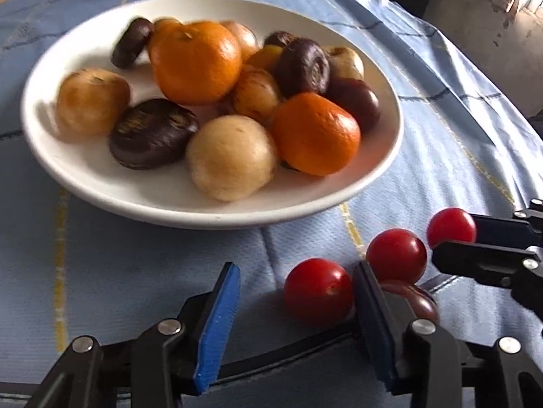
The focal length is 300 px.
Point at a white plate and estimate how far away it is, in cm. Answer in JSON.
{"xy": [165, 197], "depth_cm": 13.1}
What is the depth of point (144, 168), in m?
0.134
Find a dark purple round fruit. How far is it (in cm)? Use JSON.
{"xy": [349, 94], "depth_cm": 17.2}
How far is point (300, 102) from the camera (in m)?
0.142
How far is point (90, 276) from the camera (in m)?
0.113
